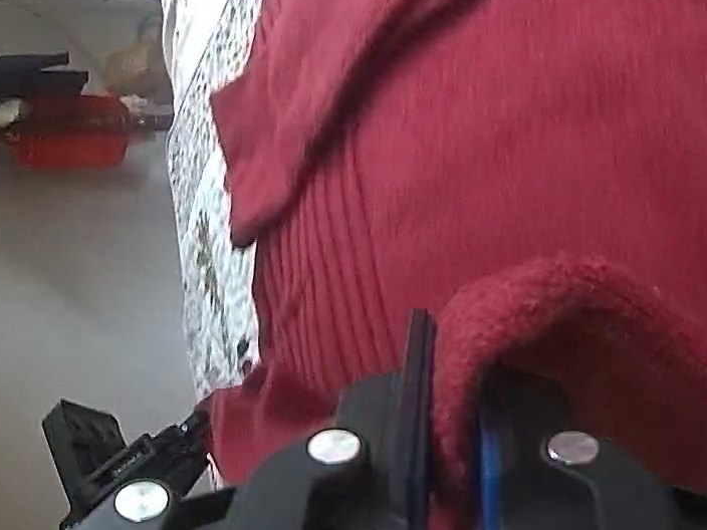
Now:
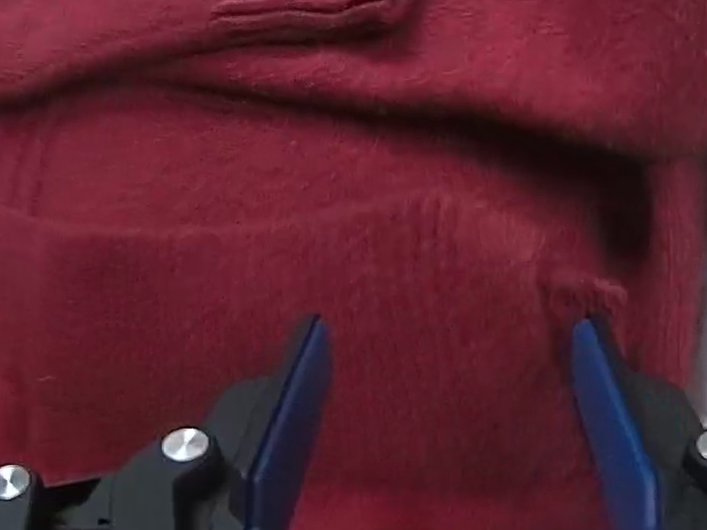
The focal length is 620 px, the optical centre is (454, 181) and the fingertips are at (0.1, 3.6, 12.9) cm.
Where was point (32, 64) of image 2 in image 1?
[319, 110]
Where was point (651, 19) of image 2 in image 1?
out of view
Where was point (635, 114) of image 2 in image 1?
out of view
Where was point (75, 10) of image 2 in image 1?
[331, 58]
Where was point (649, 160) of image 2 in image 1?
out of view
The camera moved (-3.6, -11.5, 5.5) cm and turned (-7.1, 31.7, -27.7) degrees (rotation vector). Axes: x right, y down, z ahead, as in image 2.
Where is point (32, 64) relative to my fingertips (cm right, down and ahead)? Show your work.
Same point in image 1: (319, 110)
Lens distortion: too large to triangulate
Estimated depth ≈ 22.4 cm
Right of the camera ≈ -18.7 cm
Down from the camera ≈ -5.1 cm
Offset = (right, down, depth) − fingertips = (-18.7, -5.1, 22.4) − (0.1, 3.6, 12.9) = (-18.8, -8.7, 9.5) cm
Between the fingers? no
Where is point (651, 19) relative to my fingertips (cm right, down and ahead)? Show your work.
Same point in image 1: out of view, so can't triangulate
Estimated depth ≈ 12.7 cm
Right of the camera ≈ 4.3 cm
Down from the camera ≈ -3.5 cm
Offset = (right, down, depth) − fingertips = (4.3, -3.5, 12.7) − (0.1, 3.6, 12.9) = (4.2, -7.1, -0.2) cm
Between the fingers? no
